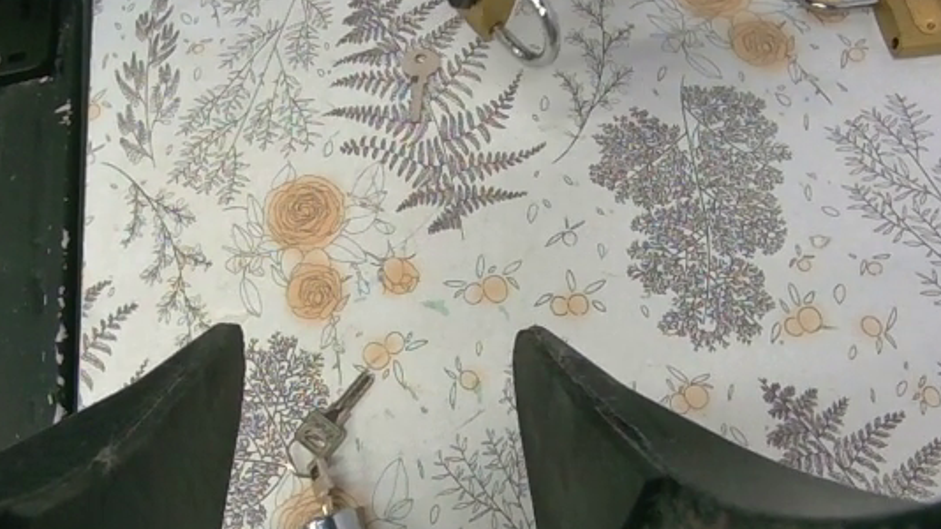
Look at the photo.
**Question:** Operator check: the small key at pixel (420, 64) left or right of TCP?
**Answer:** right

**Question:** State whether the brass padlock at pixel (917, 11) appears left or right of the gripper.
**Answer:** right

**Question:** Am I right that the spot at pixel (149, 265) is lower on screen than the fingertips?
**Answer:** no

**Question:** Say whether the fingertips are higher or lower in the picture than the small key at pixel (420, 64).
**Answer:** lower

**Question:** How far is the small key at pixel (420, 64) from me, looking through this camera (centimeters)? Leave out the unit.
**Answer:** 39.5

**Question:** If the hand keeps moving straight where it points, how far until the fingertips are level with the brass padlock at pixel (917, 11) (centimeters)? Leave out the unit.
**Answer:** 23.3

